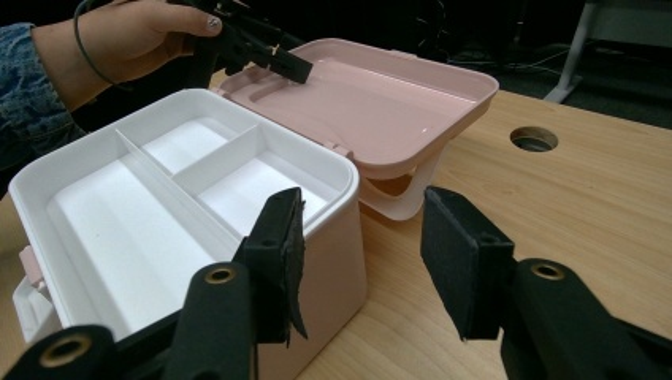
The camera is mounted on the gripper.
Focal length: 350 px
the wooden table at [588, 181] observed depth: 33.7 cm
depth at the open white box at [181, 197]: 21.4 cm
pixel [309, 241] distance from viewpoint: 17.5 cm
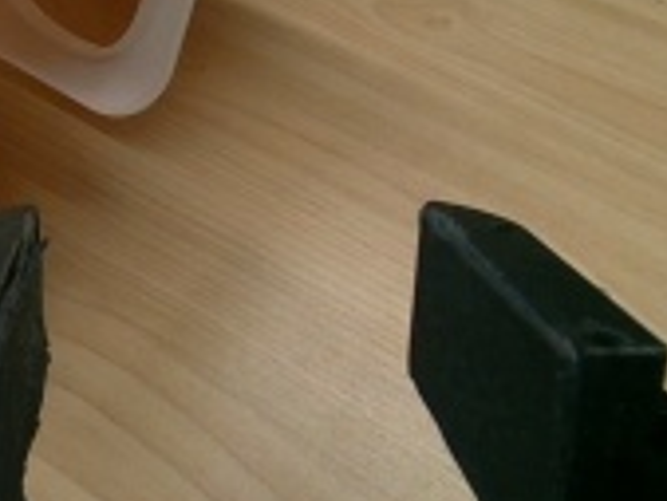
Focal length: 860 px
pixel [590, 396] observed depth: 7.6 cm
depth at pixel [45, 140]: 27.9 cm
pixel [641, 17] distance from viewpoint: 32.3 cm
